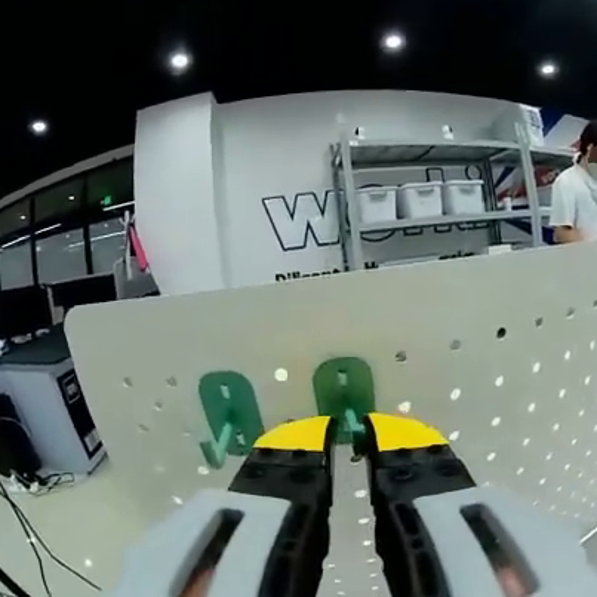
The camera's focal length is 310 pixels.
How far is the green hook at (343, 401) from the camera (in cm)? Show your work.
Physical span ~ 2.4 cm
Endpoints: (317, 403), (374, 399)
Apparent span = sqrt((374 - 317)**2 + (403 - 399)**2) = 57 px
Distance = focal length * physical span / apparent span = 310 * 2.4 / 57 = 13.1 cm
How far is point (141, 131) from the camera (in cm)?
205.2
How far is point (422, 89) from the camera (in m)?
2.75
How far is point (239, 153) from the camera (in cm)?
245.8
